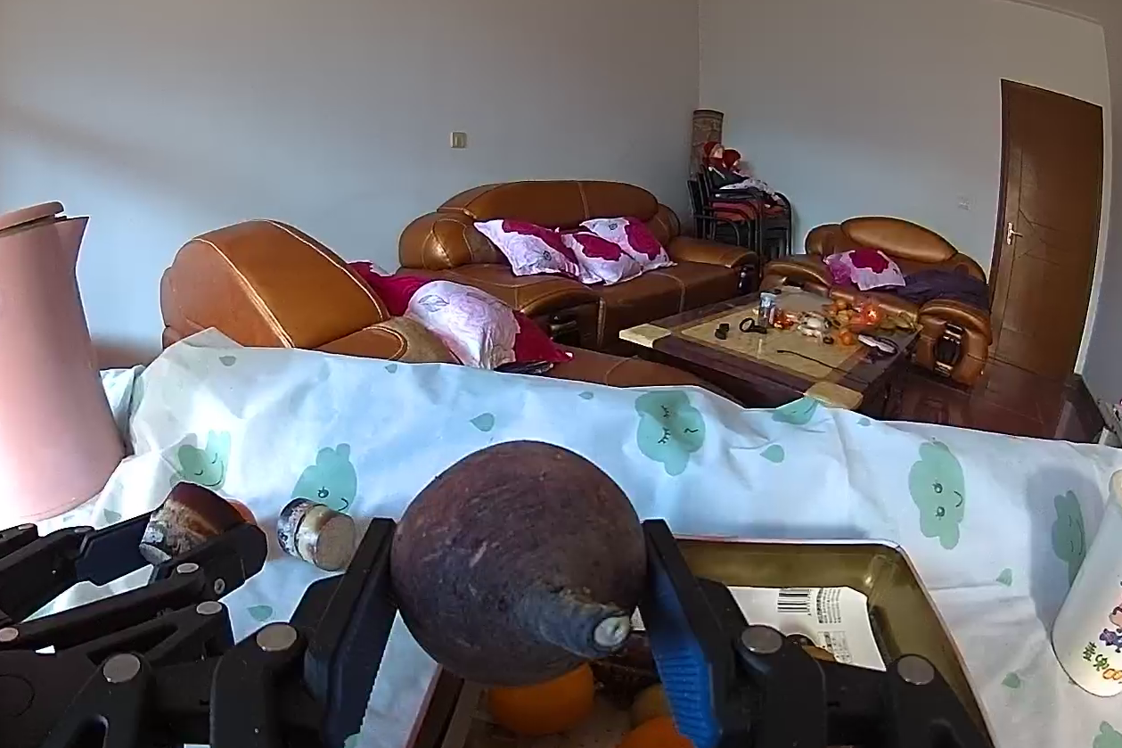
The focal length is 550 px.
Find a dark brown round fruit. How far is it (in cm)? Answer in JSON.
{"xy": [520, 554], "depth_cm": 8.9}
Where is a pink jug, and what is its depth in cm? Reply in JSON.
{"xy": [45, 434], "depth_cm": 27.9}
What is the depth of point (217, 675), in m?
0.061
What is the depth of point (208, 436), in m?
0.345
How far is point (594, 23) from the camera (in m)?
3.090
